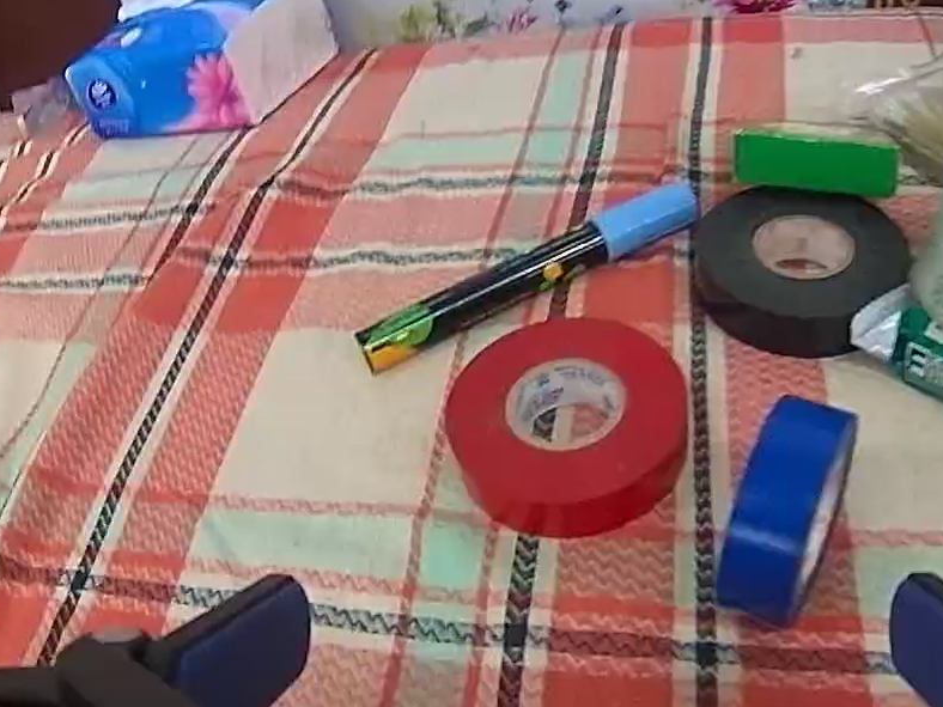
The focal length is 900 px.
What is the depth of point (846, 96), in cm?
40.3
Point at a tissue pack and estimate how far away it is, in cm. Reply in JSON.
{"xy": [204, 58], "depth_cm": 43.3}
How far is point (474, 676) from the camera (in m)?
0.228
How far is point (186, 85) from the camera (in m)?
0.448
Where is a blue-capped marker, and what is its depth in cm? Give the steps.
Position in the image: (523, 275)
Edges: (361, 352), (698, 195)
Span in pixels = sqrt((698 - 361)^2 + (352 - 195)^2) = 372 px
True span: about 14.0 cm
Depth = focal length * true span / span in pixels = 900 * 14.0 / 372 = 33.9 cm
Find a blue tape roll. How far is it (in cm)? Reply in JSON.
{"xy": [788, 507], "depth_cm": 19.9}
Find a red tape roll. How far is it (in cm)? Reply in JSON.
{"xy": [570, 424], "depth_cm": 27.3}
